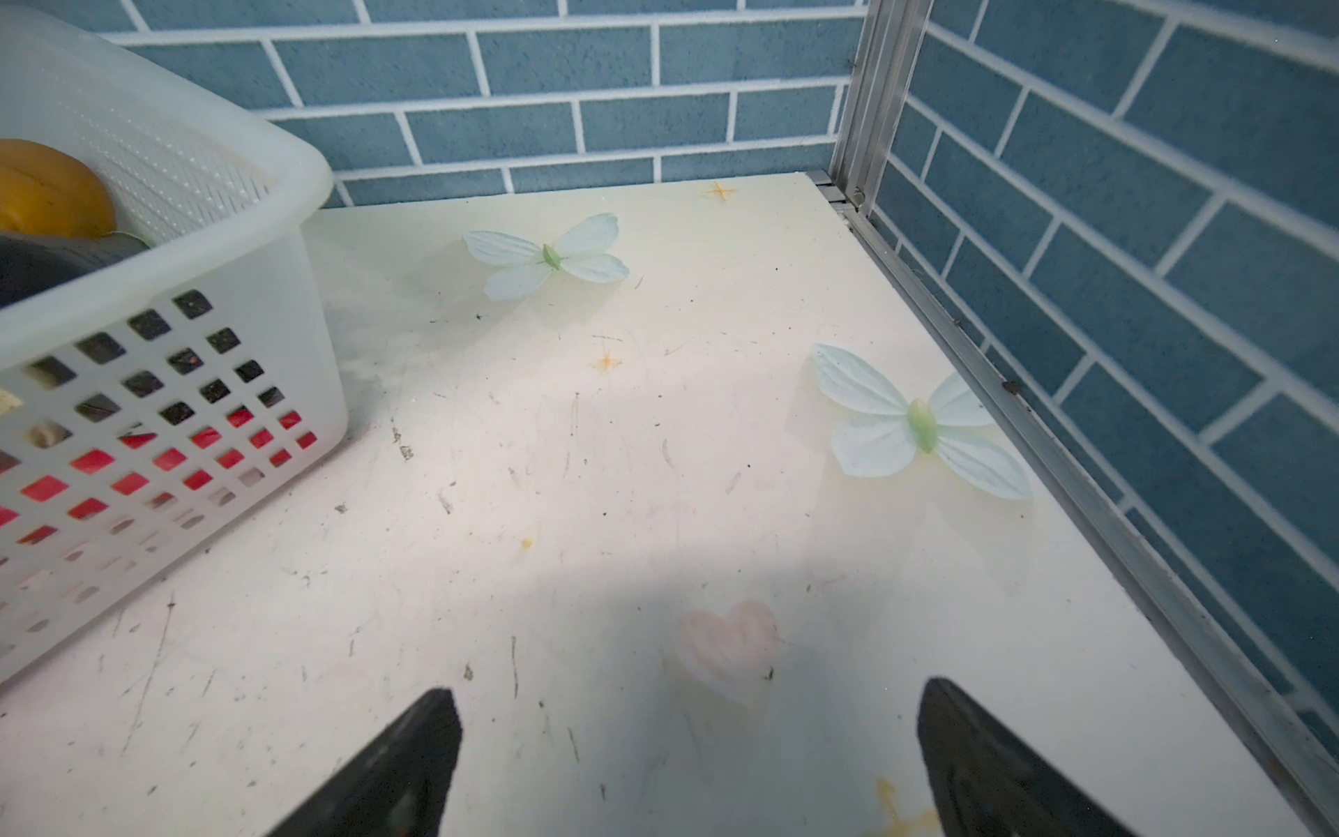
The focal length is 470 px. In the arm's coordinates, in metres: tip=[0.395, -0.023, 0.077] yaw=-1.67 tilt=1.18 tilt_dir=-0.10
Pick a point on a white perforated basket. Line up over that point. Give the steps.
White perforated basket: at (174, 396)
Spot straight below the gripper: (675, 767)
Gap right in the image ~ -0.152 m
Gap up in the image ~ 0.078 m
Image right, in the arm's axes = (cos(yaw), sin(yaw)) = (cos(-1.67), sin(-1.67)) = (-0.099, -0.995)
Image up, in the arm's axes = (-sin(yaw), cos(yaw)) = (0.995, -0.099)
Move = gap right * image right + gap up * image up = -0.152 * (-0.099, -0.995) + 0.078 * (0.995, -0.099) = (0.093, 0.144) m
Target = tip + move = (0.395, -0.023) + (0.093, 0.144) = (0.488, 0.121) m
Length of the move = sqrt(0.093**2 + 0.144**2) = 0.171 m
Already lined up (within 0.02 m)? 0.171 >= 0.02, so no
